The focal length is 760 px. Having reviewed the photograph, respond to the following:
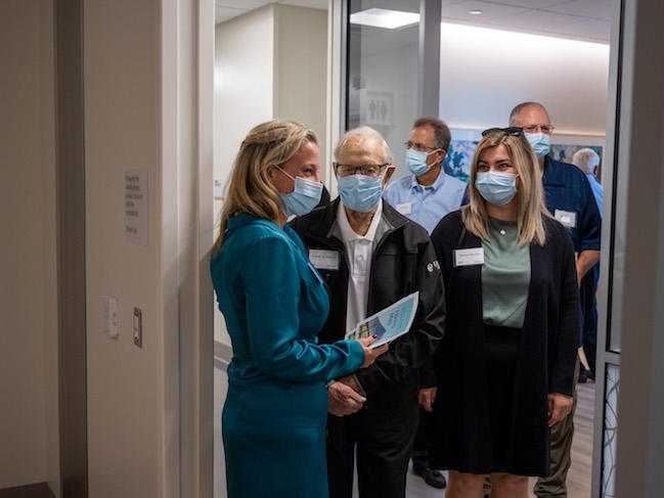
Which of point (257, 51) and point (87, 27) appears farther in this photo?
point (257, 51)

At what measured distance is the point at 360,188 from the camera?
98.1 inches

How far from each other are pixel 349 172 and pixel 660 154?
185 centimetres

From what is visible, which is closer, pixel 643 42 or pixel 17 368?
pixel 643 42

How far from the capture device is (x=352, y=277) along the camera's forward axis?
2.47 metres

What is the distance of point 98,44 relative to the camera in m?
2.51

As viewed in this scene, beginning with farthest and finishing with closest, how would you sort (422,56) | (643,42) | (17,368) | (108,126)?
(422,56) > (17,368) > (108,126) > (643,42)

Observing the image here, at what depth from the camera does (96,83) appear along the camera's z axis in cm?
254

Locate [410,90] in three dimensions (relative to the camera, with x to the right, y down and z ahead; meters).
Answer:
(0.47, -0.95, 4.52)

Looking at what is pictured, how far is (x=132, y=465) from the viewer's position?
2.37 m

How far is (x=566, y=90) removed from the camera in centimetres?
847

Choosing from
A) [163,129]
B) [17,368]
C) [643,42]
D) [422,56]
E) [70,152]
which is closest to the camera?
[643,42]

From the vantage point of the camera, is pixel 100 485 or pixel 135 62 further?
pixel 100 485

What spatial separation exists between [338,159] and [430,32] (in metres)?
2.12

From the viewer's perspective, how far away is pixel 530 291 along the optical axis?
2472 millimetres

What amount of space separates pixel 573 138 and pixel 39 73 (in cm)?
637

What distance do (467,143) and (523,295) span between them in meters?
5.35

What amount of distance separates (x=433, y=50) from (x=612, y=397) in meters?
2.25

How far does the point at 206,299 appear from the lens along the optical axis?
2.11m

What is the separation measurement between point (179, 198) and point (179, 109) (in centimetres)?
24

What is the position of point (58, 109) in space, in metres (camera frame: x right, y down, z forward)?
(-1.14, -0.58, 3.14)

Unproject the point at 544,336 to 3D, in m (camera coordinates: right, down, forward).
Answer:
(0.69, 0.29, 2.48)

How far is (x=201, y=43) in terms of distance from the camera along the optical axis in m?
2.03
